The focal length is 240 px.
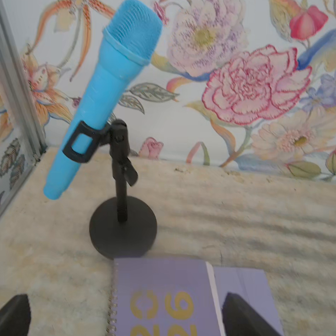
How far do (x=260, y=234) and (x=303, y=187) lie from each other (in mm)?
152

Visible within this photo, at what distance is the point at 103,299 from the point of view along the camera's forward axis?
0.31 meters

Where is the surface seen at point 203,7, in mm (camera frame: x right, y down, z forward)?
(47, -221, 370)

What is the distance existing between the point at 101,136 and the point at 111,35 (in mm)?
96

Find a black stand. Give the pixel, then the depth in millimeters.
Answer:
[122,232], 367 millimeters

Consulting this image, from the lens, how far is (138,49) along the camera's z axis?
0.20 metres

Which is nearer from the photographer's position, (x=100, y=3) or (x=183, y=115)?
(x=100, y=3)

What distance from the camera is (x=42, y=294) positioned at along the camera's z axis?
303 millimetres

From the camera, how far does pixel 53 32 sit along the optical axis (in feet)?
1.32

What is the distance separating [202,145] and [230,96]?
10.8cm

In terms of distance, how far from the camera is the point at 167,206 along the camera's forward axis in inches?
17.19

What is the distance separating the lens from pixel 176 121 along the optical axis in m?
0.49

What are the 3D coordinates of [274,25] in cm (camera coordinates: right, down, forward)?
(14.8, -19.2, 37.9)

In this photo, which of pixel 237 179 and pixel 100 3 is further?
pixel 237 179

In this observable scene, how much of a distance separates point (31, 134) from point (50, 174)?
30.6cm

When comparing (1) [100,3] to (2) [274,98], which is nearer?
(1) [100,3]

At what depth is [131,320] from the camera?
28.7 centimetres

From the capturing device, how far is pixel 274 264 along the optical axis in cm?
38.2
